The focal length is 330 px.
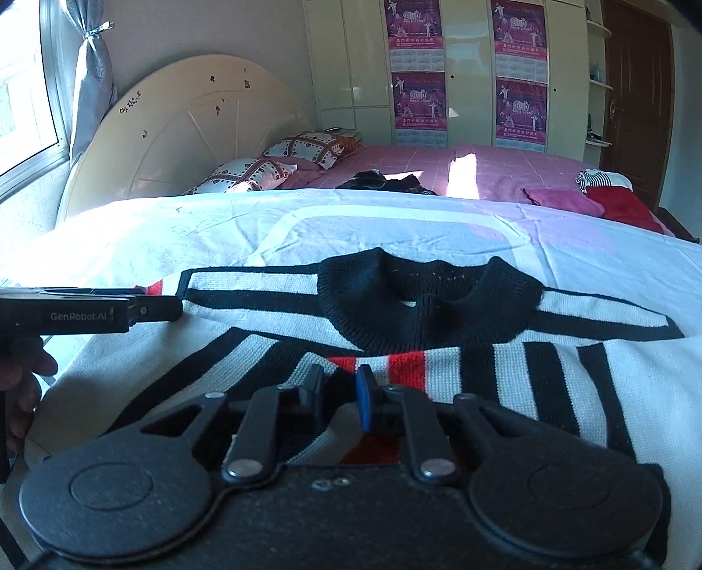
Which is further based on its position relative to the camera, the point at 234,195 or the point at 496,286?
the point at 234,195

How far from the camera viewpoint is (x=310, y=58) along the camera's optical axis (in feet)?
6.625

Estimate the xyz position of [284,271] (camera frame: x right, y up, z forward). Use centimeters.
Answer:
(-5.0, 2.3, 26.4)

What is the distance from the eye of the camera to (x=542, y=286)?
0.214 metres

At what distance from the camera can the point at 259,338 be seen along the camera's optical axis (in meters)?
0.198

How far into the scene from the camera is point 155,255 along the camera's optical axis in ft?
1.089

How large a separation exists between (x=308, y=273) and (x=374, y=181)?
80.0cm

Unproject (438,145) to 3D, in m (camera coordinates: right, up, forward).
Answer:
(0.703, 1.166, 2.217)

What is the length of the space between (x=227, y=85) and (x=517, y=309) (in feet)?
5.454

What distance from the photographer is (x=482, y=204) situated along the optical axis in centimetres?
34.5

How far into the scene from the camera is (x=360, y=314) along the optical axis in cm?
21.3

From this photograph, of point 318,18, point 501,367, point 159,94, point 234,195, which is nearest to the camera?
point 501,367

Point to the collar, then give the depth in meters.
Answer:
(430, 298), 0.209 meters

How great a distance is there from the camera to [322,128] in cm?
236.5

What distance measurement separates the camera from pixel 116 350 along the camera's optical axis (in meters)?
0.197

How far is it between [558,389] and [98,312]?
262 mm

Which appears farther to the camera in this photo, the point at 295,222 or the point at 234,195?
the point at 234,195
